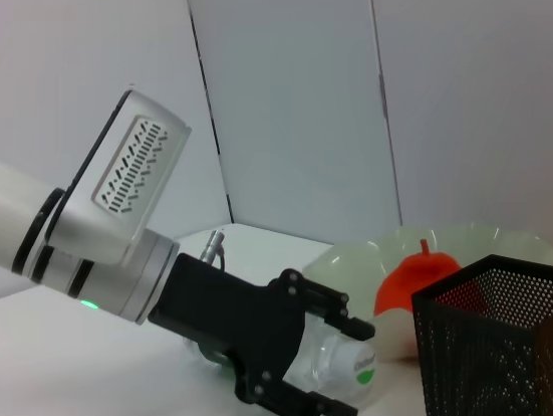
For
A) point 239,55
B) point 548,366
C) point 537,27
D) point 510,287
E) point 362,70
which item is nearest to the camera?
point 548,366

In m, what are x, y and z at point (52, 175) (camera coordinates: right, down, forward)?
(-0.313, -0.046, 0.856)

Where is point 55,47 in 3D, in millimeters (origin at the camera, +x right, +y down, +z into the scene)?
(-300, -218, 830)

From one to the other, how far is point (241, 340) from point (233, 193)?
64.6 cm

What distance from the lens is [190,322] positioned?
35.5 cm

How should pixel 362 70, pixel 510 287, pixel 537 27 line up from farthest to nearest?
pixel 362 70 → pixel 537 27 → pixel 510 287

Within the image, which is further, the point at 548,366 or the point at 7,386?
the point at 7,386

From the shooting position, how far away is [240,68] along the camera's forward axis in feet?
2.819

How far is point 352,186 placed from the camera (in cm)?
73.0

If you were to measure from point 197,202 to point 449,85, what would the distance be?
52.1cm

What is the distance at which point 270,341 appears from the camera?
1.198 feet

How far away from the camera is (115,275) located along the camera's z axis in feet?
1.131

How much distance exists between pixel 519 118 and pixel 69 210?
0.383m

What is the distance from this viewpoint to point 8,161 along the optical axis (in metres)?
0.823

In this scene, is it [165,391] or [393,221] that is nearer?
[165,391]

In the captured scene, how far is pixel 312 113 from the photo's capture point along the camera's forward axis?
750mm

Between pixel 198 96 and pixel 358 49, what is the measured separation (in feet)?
1.225

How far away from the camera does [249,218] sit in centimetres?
97.6

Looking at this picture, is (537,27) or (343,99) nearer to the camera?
(537,27)

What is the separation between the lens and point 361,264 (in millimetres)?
604

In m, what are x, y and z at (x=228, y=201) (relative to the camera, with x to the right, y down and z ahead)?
(-0.081, -0.011, 1.016)

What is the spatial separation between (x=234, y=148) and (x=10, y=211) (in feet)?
2.084

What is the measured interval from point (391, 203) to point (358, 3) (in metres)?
0.217
